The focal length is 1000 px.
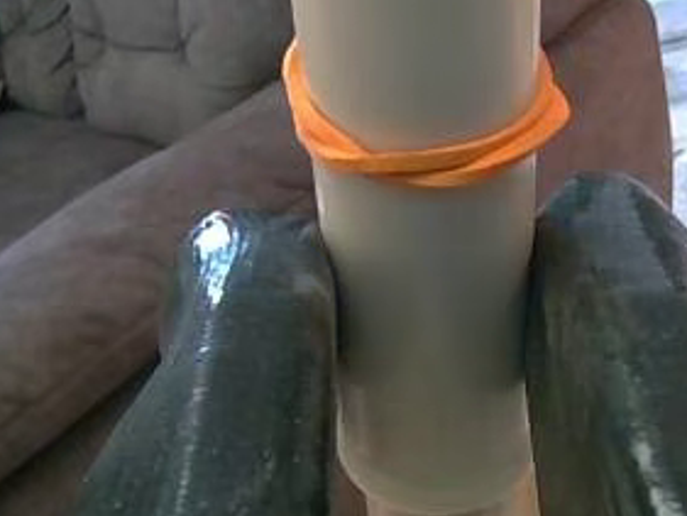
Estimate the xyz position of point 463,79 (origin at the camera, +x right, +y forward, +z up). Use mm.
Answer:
(9, 78, 14)

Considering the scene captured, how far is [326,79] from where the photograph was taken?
0.082m

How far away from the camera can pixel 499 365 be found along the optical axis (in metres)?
0.097

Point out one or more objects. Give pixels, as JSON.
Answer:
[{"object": "orange rubber band", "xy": [421, 165]}]

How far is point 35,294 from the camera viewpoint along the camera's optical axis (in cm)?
75.3

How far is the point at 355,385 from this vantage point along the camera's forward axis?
10.2 centimetres

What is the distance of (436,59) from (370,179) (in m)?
0.012

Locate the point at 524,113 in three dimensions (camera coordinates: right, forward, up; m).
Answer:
(0.015, 0.083, 0.012)

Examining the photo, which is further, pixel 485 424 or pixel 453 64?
pixel 485 424

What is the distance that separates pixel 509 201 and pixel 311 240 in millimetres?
20

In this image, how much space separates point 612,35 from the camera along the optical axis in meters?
0.965

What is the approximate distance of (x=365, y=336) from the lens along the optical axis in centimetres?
9.6

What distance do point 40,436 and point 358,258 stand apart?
26.16 inches

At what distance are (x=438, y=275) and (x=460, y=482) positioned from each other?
0.030 m

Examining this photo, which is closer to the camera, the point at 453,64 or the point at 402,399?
the point at 453,64

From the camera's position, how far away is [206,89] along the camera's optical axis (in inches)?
40.79

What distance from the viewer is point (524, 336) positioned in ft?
0.314
